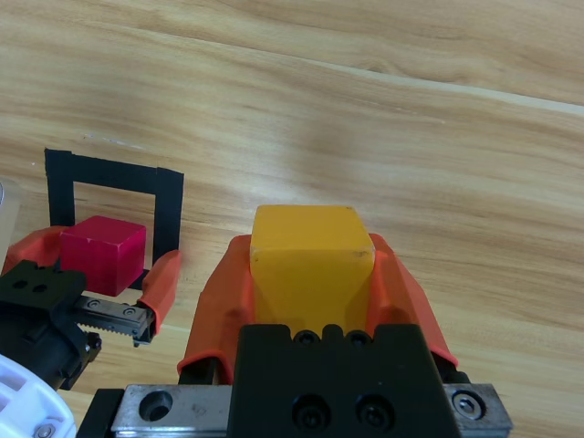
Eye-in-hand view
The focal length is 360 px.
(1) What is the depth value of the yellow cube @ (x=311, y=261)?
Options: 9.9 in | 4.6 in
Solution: 4.6 in
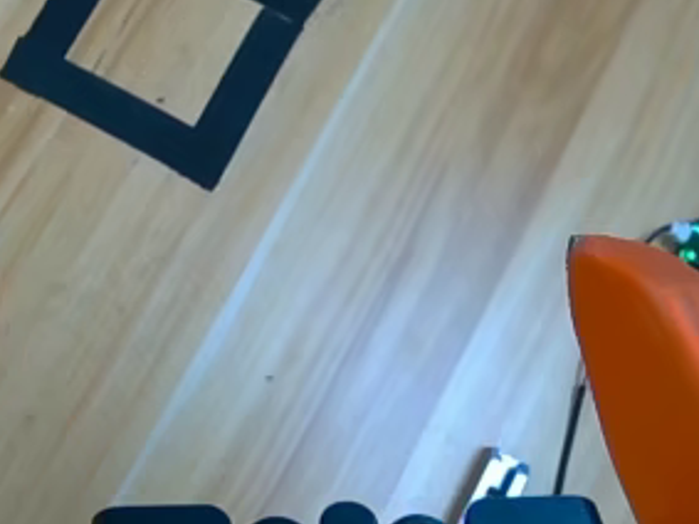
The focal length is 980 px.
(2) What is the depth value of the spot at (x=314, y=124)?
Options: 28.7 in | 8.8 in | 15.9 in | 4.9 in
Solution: 15.9 in
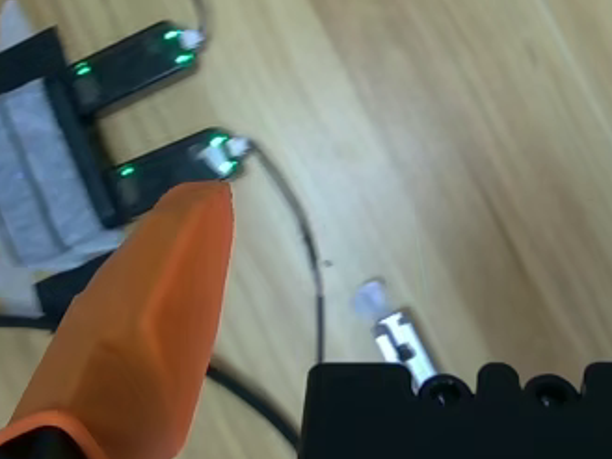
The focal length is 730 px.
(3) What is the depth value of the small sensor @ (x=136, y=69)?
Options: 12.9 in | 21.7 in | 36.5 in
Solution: 12.9 in
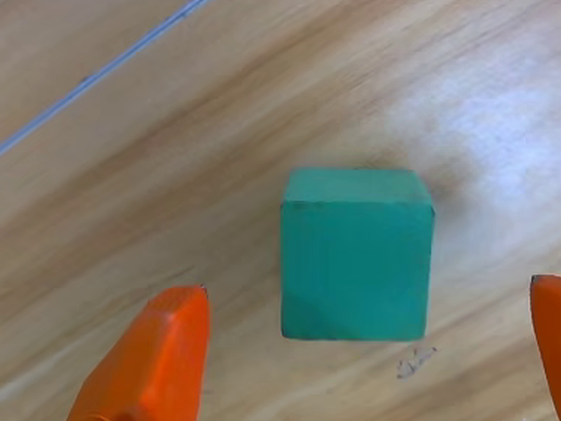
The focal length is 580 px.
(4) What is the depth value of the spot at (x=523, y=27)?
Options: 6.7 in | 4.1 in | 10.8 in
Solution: 6.7 in
